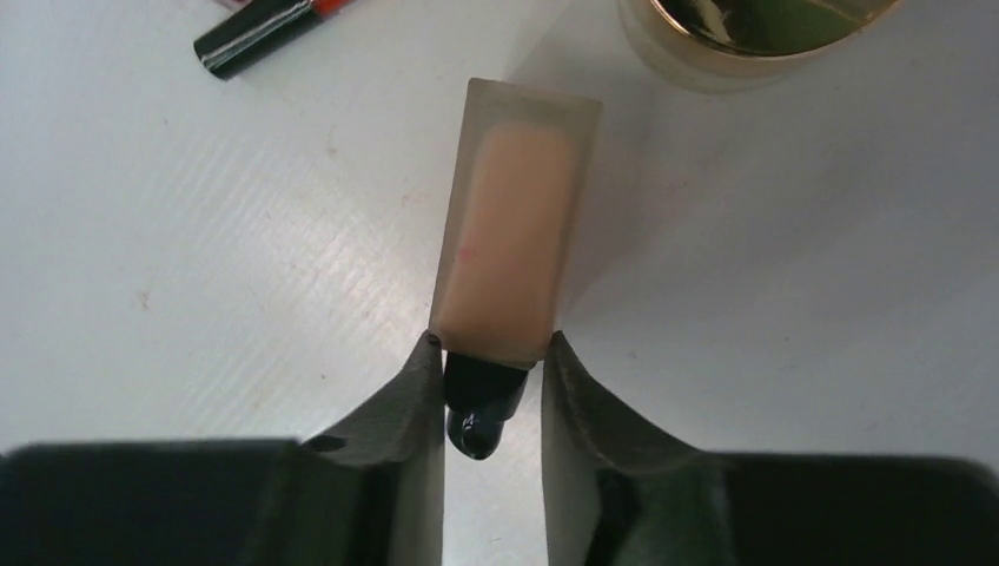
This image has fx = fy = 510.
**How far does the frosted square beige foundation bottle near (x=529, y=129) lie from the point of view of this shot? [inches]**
4.5 inches

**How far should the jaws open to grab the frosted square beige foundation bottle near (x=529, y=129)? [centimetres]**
2.9 centimetres

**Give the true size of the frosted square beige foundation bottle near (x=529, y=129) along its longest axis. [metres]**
0.089 metres

